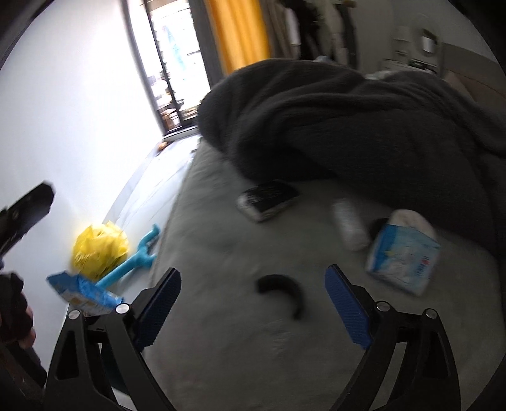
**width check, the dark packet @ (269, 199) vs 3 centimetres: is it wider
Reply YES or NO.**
YES

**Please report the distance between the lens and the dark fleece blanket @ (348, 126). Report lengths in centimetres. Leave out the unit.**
19.7

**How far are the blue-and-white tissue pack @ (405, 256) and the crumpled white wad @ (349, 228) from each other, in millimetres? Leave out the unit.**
68

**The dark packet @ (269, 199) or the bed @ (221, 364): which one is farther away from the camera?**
dark packet

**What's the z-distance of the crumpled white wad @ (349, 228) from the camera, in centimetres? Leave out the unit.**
18.4

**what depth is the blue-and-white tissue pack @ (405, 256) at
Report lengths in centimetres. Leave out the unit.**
13.6

